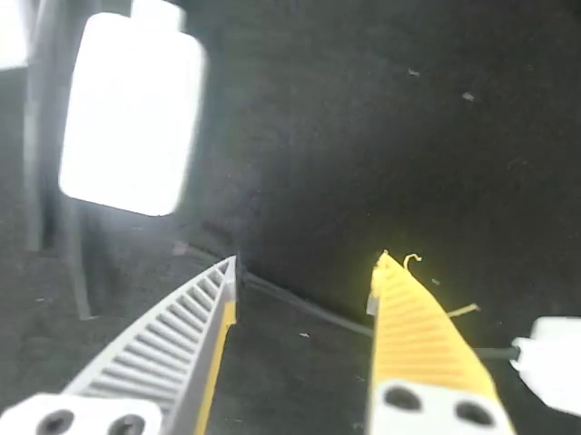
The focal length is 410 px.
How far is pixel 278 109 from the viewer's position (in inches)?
5.21

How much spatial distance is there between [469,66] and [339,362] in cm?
11.2

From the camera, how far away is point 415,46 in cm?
13.1

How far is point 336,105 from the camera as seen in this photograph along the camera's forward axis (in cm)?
13.3

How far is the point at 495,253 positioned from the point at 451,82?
0.062m

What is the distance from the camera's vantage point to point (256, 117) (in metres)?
0.133

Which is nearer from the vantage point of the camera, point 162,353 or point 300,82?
point 162,353

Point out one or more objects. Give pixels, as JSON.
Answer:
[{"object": "thin black cord", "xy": [300, 306]}]

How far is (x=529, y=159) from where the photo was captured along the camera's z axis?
0.461 ft

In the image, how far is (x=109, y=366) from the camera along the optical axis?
0.084 meters

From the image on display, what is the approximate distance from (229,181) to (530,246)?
4.28 inches

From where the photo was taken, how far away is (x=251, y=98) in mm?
131

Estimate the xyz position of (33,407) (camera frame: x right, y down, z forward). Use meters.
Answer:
(-0.042, 0.033, 0.070)

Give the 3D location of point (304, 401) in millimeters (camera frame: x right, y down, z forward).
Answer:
(9, 72, 157)

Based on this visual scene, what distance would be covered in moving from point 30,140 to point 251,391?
115 mm

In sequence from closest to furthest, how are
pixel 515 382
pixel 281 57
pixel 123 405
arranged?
1. pixel 123 405
2. pixel 281 57
3. pixel 515 382

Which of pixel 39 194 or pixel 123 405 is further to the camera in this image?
pixel 39 194

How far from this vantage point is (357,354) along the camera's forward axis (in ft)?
0.504
